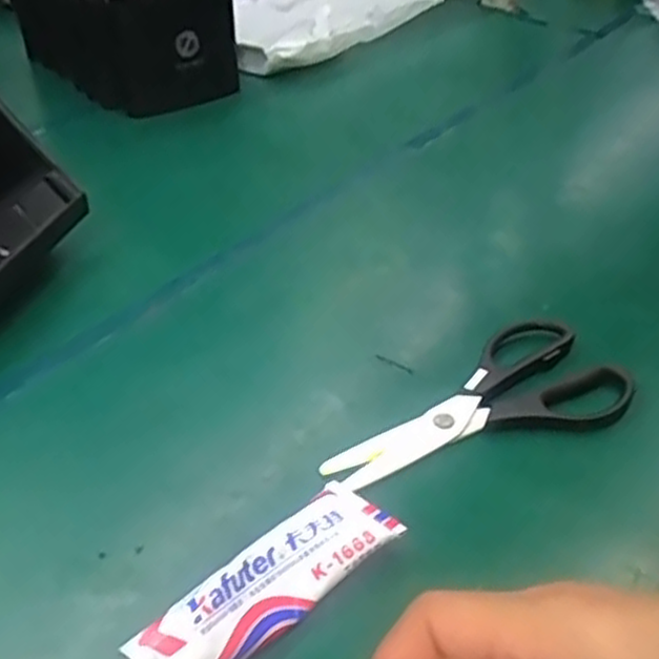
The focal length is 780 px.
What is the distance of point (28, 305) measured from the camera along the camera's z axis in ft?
1.728

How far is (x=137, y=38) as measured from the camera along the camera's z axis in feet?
2.363

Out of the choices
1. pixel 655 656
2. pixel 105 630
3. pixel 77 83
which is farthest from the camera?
pixel 77 83

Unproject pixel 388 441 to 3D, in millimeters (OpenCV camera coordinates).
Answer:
(32, 61, 423)

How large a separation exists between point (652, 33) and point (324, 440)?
31.21 inches

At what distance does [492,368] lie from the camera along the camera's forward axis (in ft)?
1.504

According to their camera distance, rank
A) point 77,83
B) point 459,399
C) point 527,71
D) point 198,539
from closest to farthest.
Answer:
point 198,539, point 459,399, point 77,83, point 527,71

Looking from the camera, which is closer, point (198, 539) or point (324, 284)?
point (198, 539)

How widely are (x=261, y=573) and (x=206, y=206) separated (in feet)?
1.190

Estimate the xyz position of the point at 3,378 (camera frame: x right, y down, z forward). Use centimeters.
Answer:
(-19.3, 3.0, 47.2)

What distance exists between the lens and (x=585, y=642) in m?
0.209

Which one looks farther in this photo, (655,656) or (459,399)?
(459,399)

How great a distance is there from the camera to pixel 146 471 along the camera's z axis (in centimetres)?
41.4

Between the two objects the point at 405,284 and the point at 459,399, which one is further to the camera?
the point at 405,284

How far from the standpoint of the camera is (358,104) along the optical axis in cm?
79.7

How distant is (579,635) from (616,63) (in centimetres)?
87.2

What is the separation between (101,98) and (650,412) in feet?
1.962

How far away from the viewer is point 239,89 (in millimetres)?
815

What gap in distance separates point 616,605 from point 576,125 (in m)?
0.901

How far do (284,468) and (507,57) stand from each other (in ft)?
2.675

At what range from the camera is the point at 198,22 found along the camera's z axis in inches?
29.37

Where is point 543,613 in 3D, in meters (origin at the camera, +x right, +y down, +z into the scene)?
(0.061, 0.081, 0.220)

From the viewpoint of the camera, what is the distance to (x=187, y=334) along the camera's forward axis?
0.503m
